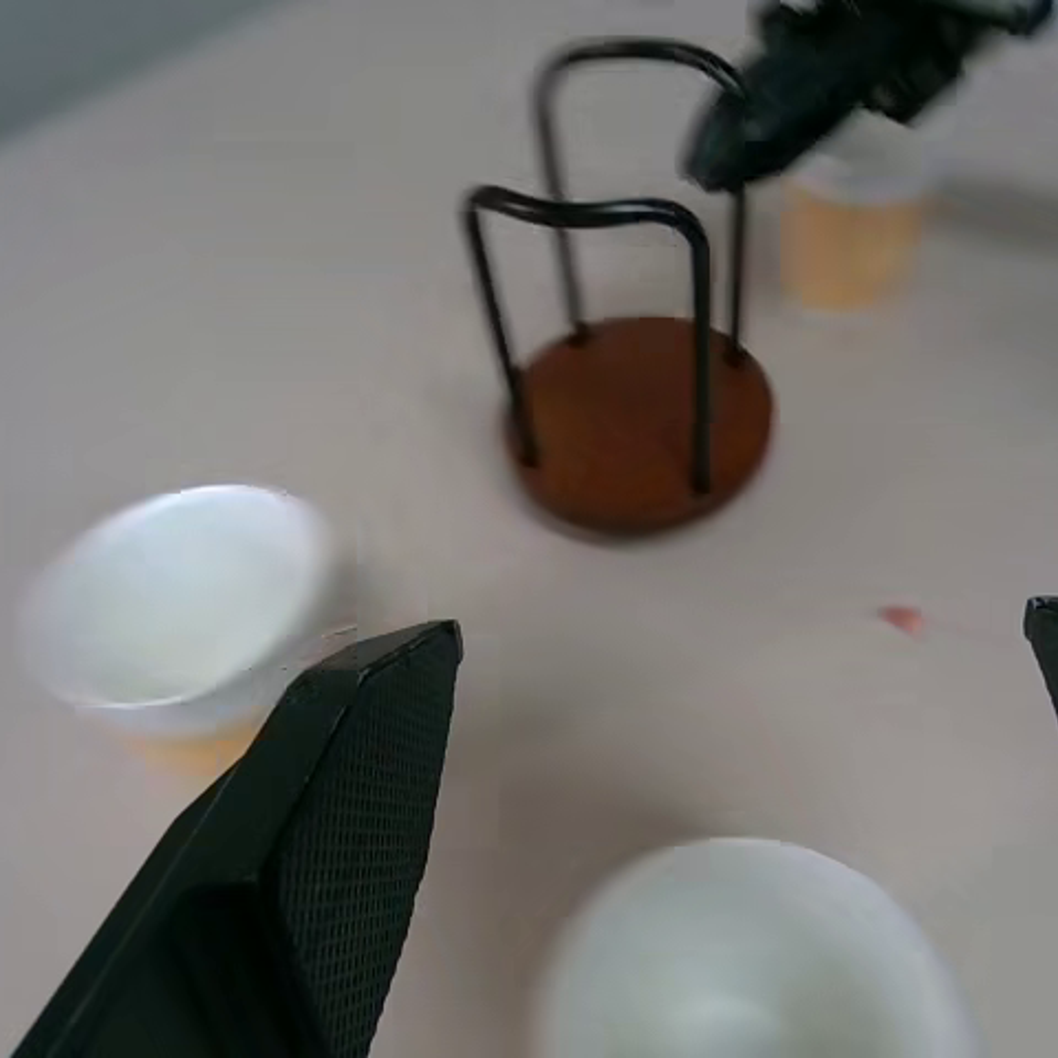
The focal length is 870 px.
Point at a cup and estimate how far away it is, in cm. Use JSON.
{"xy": [170, 627], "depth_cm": 24.2}
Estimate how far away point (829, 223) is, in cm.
36.9
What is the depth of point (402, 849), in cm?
8.3
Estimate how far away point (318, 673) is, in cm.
8.1
